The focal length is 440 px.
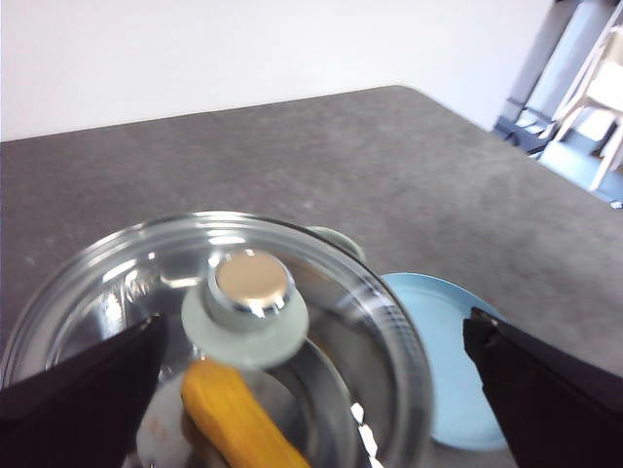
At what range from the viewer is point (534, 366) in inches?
3.86

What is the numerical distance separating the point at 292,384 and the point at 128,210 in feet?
1.022

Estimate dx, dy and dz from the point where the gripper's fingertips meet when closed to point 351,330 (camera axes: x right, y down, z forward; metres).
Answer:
(0.026, 0.048, 0.211)

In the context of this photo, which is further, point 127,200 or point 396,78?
point 396,78

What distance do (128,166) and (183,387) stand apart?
394mm

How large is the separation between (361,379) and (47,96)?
1.812ft

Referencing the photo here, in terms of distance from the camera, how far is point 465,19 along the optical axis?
1.101m

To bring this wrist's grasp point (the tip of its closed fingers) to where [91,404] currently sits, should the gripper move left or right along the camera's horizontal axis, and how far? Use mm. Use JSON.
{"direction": "left", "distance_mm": 47}

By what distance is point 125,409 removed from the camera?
10.5 cm

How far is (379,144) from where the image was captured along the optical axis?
0.813 meters

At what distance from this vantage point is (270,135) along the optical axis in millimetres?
752

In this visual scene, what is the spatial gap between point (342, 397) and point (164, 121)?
54.8cm

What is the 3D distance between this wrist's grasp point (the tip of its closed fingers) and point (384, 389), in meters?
0.190

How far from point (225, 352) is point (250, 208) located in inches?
14.74

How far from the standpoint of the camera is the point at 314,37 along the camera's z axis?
2.698ft

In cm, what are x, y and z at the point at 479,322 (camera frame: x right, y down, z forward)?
(4.5, 2.5, 12.4)

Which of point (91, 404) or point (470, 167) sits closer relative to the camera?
point (91, 404)

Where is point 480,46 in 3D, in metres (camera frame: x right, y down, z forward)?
(0.446, -0.519, 1.225)

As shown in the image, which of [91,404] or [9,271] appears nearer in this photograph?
[91,404]

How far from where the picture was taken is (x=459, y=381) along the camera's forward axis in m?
0.443

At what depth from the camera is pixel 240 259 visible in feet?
0.825

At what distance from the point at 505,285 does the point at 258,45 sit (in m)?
0.549

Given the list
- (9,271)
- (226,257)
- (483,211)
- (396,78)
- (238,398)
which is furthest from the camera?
(396,78)

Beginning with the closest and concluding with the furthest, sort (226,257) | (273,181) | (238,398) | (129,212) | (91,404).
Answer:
(91,404) → (226,257) → (238,398) → (129,212) → (273,181)

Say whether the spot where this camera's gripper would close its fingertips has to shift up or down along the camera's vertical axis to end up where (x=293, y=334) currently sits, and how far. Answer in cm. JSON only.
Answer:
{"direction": "down", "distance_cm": 2.9}

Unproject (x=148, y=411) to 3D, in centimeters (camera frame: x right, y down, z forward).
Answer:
(-12.5, 13.0, 32.5)

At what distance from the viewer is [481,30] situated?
1.182 meters
